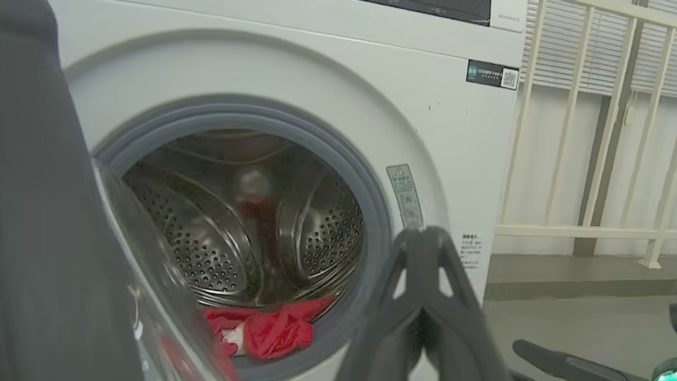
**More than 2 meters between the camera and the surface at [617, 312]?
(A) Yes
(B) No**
(B) No

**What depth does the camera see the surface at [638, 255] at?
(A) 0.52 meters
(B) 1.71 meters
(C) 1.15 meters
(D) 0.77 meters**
(B) 1.71 meters

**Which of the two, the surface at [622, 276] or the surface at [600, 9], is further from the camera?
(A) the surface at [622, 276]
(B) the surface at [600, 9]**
(A) the surface at [622, 276]

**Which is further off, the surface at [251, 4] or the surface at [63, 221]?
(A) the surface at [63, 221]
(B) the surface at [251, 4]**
(B) the surface at [251, 4]

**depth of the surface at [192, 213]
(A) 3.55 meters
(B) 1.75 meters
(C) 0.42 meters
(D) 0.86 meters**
(D) 0.86 meters

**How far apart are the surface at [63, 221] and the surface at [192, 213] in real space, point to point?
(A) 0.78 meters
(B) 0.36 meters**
(A) 0.78 meters

